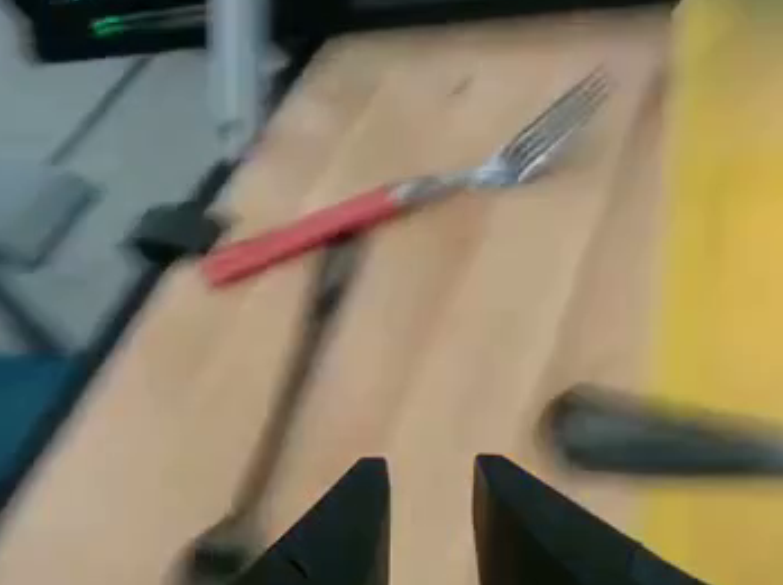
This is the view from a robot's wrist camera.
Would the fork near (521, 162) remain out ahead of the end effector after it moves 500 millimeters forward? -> no
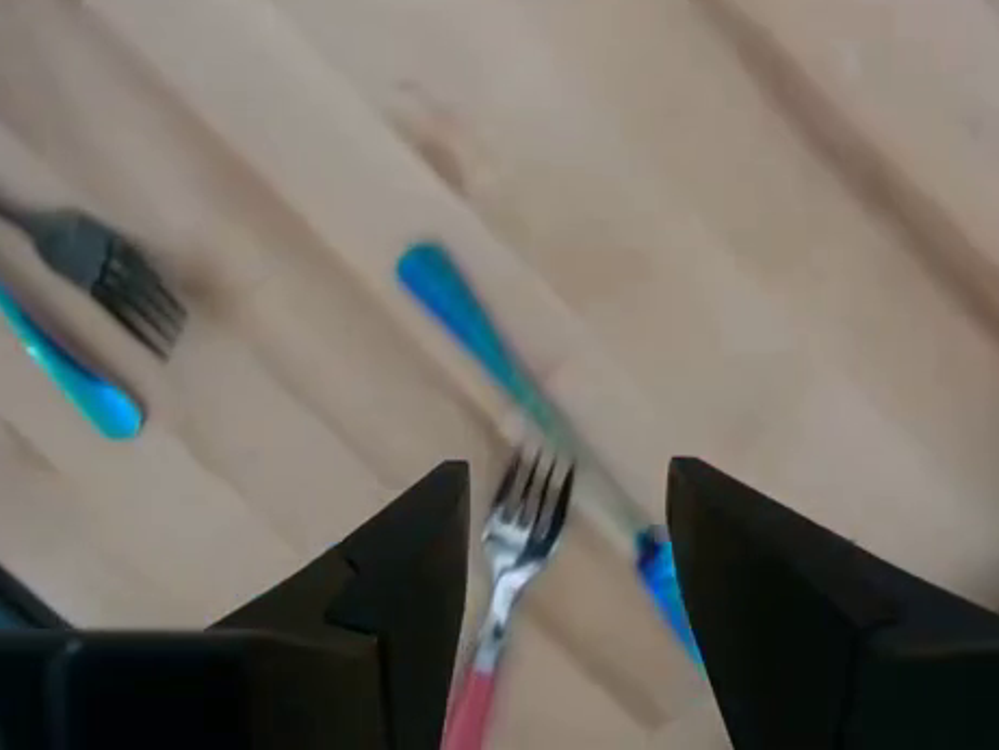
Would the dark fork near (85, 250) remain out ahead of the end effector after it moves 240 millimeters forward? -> no
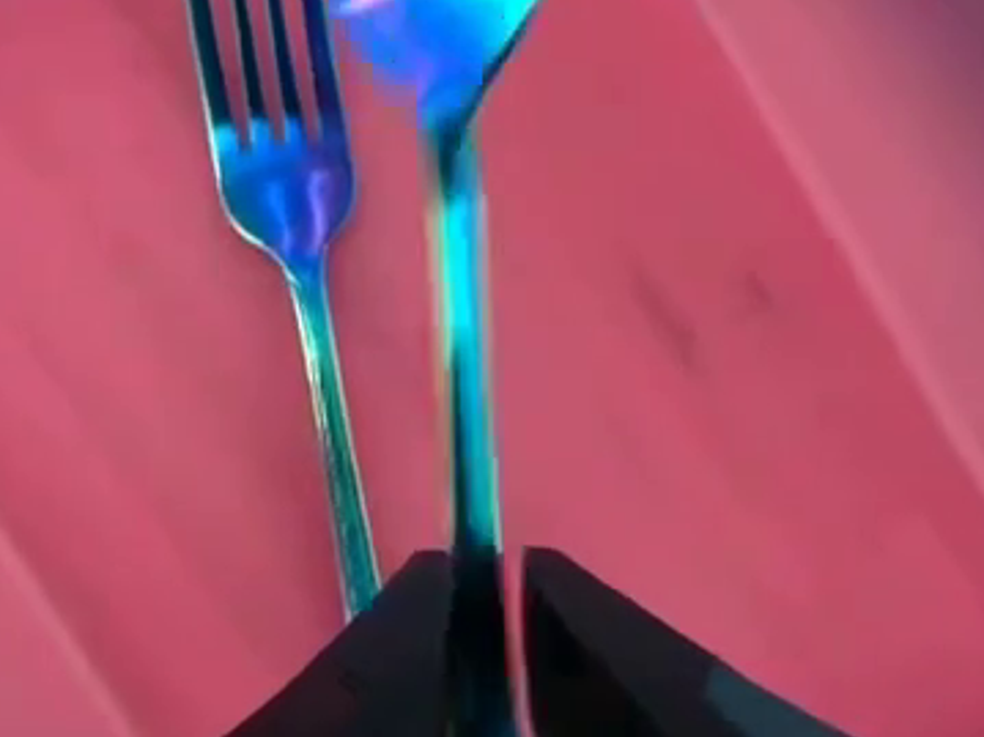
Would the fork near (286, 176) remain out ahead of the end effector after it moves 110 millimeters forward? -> no
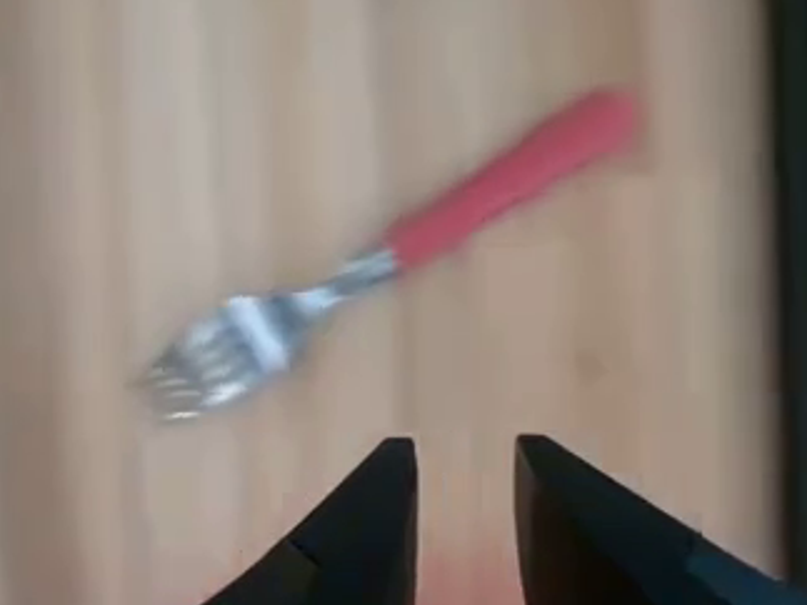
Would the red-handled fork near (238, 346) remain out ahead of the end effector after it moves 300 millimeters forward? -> no
